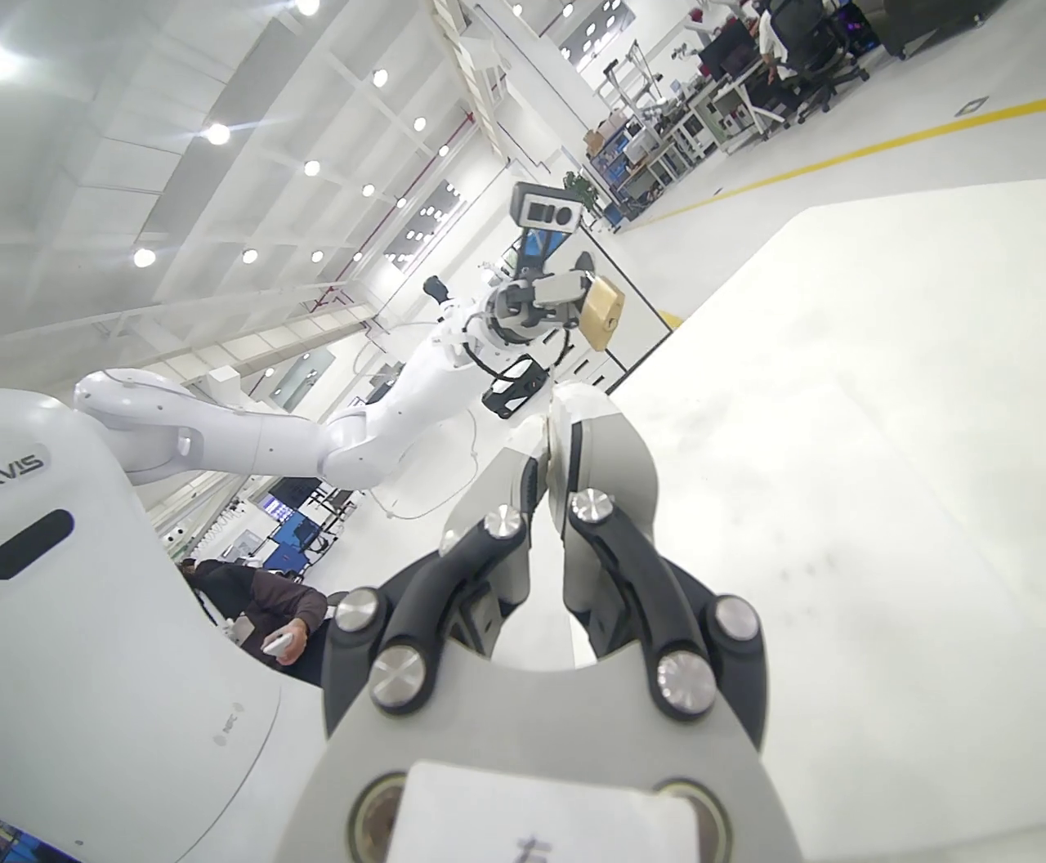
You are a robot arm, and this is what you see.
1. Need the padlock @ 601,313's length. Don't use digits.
forty-six millimetres
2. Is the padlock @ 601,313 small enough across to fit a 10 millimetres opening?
no
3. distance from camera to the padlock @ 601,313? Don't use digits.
two hundred seventy-three millimetres
